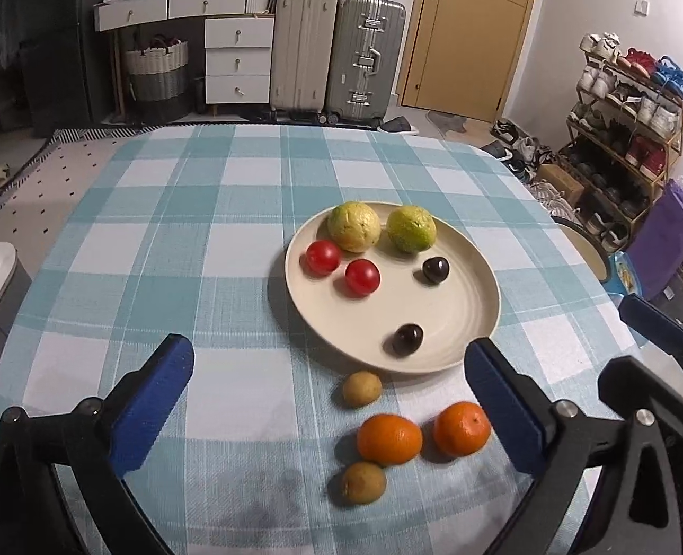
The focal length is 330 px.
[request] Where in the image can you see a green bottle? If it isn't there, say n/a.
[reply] n/a
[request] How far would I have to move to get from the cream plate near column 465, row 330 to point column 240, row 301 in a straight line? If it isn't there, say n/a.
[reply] 206mm.
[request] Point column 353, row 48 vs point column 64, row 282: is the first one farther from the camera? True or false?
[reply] True.
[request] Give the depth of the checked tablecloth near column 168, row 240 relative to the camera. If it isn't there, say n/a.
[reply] 313mm.
